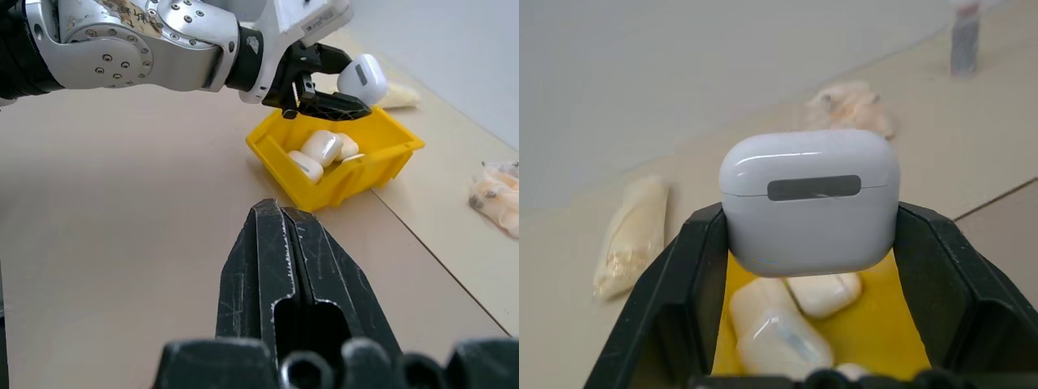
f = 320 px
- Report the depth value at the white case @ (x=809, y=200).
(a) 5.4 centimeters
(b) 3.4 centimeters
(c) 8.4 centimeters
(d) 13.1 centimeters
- c
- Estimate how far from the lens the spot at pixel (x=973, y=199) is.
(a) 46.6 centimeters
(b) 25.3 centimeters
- b
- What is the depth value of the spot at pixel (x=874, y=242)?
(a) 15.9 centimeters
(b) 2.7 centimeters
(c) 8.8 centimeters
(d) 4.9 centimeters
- c
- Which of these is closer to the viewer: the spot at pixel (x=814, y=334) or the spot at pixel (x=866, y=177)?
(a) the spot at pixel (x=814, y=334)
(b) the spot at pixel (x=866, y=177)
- b
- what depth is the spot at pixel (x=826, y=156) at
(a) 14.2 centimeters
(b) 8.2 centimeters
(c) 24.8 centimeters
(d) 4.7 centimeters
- b
